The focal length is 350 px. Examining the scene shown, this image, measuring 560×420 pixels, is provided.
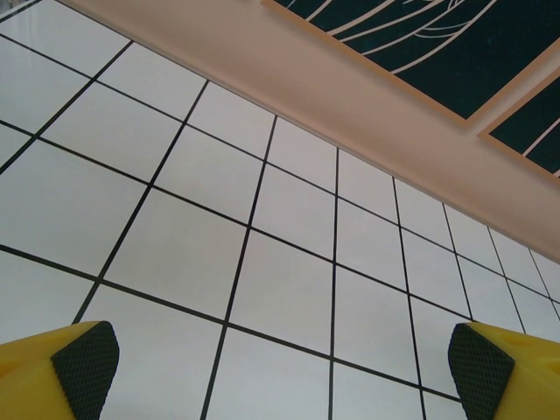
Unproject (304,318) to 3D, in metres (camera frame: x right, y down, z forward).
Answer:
(0.024, 0.096, 0.310)

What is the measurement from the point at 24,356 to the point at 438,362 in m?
0.379

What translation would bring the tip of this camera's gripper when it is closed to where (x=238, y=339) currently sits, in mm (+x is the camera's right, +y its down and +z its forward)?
(-33, 66, 177)

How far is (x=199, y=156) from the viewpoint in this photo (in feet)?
1.199

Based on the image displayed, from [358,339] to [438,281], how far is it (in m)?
0.168

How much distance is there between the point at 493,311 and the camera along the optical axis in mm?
450

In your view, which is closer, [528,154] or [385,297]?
[385,297]

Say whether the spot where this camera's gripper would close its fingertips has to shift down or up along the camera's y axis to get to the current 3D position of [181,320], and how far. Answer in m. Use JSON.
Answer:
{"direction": "down", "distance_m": 0.048}

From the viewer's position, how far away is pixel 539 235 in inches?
24.54

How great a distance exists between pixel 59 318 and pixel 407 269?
355 mm

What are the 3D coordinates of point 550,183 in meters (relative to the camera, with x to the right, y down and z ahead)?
(0.432, -0.046, 0.544)

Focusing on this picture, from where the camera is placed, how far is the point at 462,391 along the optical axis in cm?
8.9

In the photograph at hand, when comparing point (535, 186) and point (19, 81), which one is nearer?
point (19, 81)

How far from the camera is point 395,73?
1.479 feet

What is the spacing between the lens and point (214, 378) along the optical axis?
0.810ft

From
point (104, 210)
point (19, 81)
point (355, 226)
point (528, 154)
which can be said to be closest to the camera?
point (104, 210)

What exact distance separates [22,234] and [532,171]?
651 mm

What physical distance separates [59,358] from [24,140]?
28.3 centimetres

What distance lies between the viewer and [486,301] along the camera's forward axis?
45.4cm

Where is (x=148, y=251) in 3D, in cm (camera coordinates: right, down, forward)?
(-10.5, 3.2, 27.8)

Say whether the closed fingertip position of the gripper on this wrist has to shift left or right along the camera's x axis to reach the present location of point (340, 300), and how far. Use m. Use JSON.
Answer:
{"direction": "right", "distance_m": 0.060}

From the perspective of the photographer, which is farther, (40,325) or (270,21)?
(270,21)

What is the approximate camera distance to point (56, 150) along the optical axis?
29.2 centimetres

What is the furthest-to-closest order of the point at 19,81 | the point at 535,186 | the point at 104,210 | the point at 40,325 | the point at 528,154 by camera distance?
the point at 535,186 → the point at 528,154 → the point at 19,81 → the point at 104,210 → the point at 40,325

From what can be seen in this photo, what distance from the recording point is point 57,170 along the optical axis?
0.926ft

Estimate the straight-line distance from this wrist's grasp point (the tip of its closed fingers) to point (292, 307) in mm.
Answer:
224

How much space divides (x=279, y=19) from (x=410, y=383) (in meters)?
0.427
